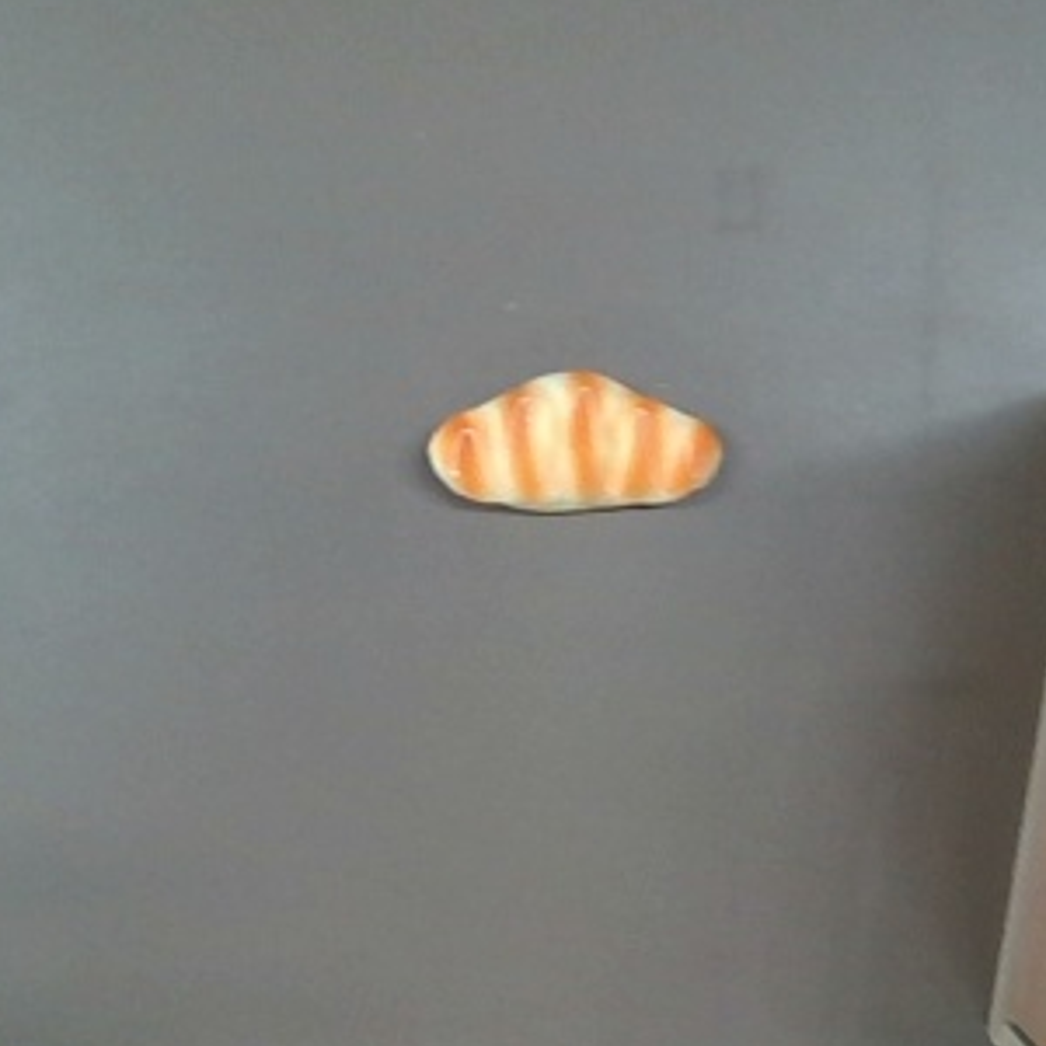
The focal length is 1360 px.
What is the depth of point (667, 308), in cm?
64.8
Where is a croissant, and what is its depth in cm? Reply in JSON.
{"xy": [570, 441], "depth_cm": 62.1}
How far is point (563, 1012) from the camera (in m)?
0.70
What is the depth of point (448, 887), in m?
0.69
